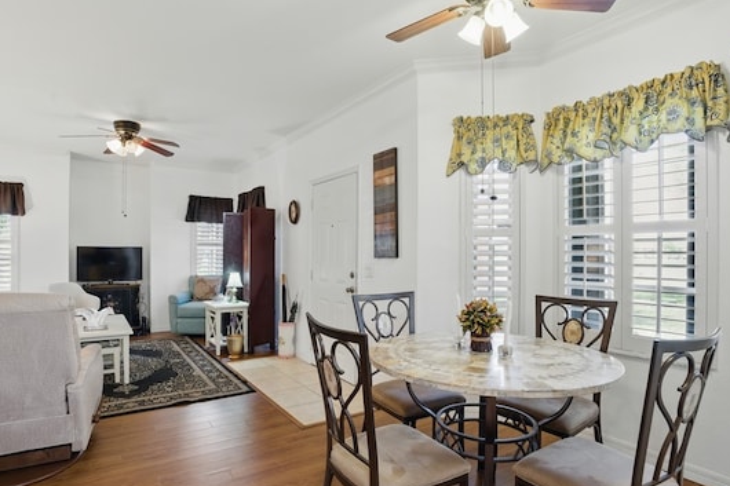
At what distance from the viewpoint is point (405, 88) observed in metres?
3.48

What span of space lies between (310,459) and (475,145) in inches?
94.7

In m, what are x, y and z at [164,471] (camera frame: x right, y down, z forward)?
(-1.16, 1.32, 2.38)

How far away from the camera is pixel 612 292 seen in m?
2.75

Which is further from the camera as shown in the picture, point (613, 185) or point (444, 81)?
point (444, 81)

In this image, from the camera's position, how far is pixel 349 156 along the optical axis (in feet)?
13.8

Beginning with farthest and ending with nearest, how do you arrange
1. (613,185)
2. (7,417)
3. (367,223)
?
1. (367,223)
2. (613,185)
3. (7,417)

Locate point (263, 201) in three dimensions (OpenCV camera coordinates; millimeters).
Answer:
(-1444, -580, 6014)

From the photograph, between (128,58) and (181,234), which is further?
(181,234)

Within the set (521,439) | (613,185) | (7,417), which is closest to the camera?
(521,439)

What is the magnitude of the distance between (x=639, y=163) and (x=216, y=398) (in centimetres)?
358

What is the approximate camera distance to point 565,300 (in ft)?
8.44

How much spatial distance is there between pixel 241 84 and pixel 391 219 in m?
1.75

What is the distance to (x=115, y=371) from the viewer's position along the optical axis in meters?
3.92

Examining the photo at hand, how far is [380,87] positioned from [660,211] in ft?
7.47

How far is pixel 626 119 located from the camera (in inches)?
104

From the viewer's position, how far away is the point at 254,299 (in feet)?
17.5

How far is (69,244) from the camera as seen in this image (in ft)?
20.5

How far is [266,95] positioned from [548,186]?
2569 mm

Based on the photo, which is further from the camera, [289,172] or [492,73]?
[289,172]

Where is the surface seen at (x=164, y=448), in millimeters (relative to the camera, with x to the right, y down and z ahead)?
(-1297, 1328, 2663)

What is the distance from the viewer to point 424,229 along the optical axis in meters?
3.27

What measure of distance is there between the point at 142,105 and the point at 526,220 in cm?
365
